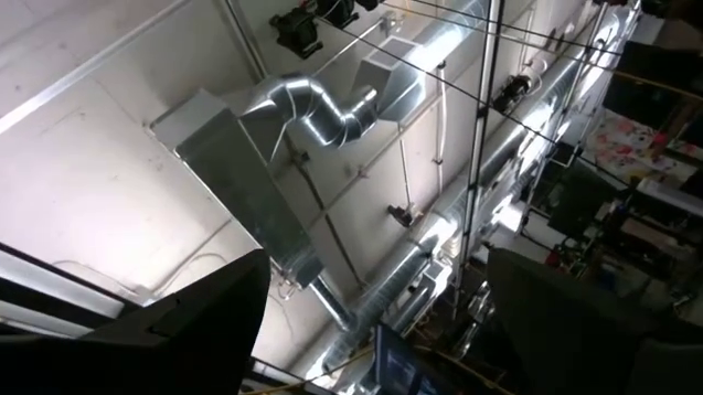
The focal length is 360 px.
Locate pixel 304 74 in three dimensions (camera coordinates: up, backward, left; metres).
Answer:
(0.726, -2.111, 0.280)

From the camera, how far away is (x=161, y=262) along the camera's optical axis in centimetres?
225.8

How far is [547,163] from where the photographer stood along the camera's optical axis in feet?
15.892

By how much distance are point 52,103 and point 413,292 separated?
429.3 centimetres

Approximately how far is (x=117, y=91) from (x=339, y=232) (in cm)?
226.6

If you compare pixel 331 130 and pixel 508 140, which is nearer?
pixel 331 130

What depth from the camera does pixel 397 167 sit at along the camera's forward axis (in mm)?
3678

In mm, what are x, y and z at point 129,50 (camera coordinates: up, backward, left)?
(674, -1616, 1014)

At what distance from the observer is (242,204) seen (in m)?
2.034

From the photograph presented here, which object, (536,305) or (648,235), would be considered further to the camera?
(648,235)

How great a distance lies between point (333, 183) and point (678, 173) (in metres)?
3.484

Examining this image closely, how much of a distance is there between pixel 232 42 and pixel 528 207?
4.247m

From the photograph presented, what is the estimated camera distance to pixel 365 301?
4.304 meters

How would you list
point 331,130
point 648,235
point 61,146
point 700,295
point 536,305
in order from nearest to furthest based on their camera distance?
point 536,305 < point 61,146 < point 331,130 < point 700,295 < point 648,235

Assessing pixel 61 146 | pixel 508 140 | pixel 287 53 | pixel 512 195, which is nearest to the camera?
pixel 61 146

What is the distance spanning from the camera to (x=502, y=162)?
15.614ft

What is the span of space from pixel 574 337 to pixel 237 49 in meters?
2.192

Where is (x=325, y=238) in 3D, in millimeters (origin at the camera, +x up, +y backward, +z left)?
(-396, -3410, 252)

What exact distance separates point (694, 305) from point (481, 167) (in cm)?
246.5

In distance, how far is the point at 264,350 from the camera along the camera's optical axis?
349.5cm

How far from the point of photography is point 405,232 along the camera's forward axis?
4539 mm

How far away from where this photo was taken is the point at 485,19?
9.742ft

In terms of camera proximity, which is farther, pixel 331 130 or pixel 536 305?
pixel 331 130
